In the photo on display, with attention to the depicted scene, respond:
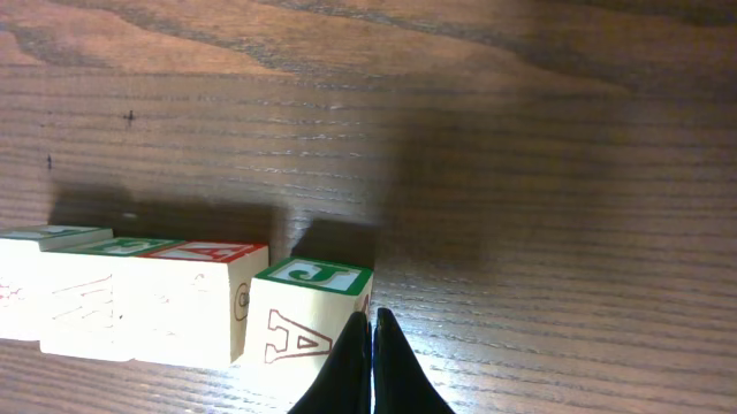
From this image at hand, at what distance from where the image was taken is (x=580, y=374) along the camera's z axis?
0.118 metres

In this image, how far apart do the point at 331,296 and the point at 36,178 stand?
0.424 feet

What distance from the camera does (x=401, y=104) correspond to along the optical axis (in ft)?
0.393

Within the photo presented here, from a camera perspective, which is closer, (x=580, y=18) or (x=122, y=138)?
(x=580, y=18)

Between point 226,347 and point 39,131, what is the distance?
11.4 cm

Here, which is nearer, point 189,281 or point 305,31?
point 189,281

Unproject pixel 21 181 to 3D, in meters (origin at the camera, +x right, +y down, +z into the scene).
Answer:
(-0.132, -0.009, 0.142)

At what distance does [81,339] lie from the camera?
0.108 metres

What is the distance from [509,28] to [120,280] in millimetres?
137

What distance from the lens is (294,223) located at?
128 millimetres

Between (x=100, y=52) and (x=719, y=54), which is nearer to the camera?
(x=719, y=54)

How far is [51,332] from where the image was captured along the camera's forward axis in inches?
4.31

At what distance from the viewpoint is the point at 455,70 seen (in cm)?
11.7

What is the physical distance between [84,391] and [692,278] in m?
0.217

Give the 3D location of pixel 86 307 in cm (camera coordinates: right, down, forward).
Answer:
(-8.0, 3.0, 10.7)

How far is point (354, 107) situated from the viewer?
122mm

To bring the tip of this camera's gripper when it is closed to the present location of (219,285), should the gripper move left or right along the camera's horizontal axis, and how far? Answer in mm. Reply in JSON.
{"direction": "left", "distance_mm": 39}

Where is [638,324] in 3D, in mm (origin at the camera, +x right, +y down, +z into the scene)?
(84, 37, 114)

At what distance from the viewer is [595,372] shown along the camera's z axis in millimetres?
117

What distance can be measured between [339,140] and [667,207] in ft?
0.336

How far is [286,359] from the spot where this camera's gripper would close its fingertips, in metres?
0.022

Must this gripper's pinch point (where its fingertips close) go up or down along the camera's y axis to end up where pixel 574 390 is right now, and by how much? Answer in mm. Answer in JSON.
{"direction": "down", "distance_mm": 24}

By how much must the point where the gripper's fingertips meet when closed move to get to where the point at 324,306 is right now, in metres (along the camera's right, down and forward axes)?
(-0.010, -0.009, 0.002)

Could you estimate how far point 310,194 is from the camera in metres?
0.126

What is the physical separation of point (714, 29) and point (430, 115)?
0.083m
